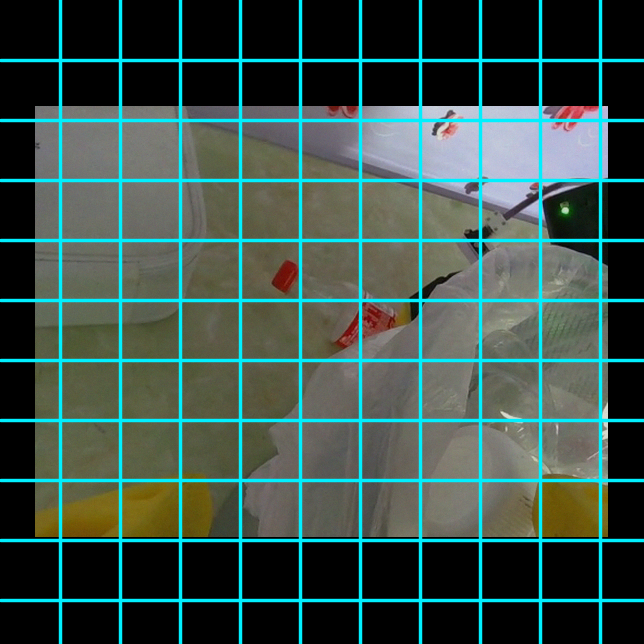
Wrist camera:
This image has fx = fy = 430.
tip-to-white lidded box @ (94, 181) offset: Left 20 cm; up 2 cm; forward 24 cm.
